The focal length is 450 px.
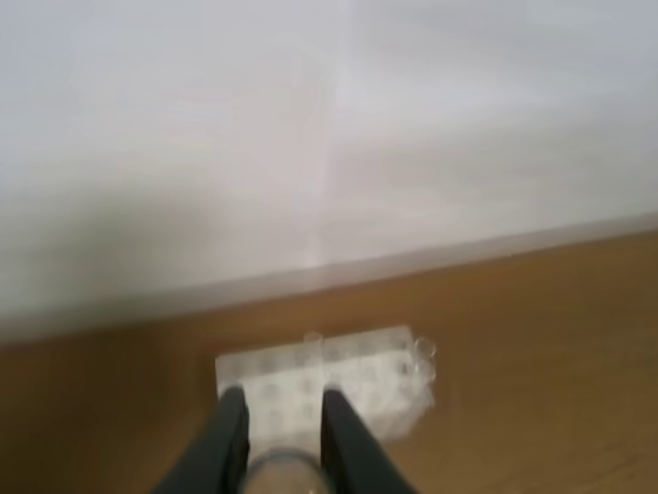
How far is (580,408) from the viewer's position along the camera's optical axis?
0.48 meters

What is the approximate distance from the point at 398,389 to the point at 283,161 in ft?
0.75

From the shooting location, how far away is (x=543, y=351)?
0.52 meters

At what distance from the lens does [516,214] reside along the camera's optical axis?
23.35 inches

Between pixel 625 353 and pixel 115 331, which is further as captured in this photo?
pixel 625 353

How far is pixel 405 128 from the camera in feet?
1.39

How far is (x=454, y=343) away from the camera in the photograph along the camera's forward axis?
1.677 ft

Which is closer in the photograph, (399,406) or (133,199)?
(133,199)

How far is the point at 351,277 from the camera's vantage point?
54.9 centimetres

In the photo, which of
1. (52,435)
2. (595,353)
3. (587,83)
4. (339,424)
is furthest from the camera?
(595,353)

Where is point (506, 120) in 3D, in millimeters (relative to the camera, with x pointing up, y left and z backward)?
(124, -172, -454)

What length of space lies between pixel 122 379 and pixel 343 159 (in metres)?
0.31

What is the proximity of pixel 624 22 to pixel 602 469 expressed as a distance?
1.329ft

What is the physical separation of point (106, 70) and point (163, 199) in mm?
131

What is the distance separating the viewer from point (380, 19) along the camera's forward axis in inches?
13.17

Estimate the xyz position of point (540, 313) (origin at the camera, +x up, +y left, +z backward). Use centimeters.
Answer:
(-7.9, -24.9, -55.3)

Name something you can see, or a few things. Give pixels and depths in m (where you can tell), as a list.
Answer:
- clear test tube [291,475]
- white rack [368,380]: 0.381 m
- wooden table [595,342]: 0.538 m
- pale wall [263,124]: 0.372 m

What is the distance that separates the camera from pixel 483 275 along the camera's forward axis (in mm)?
578
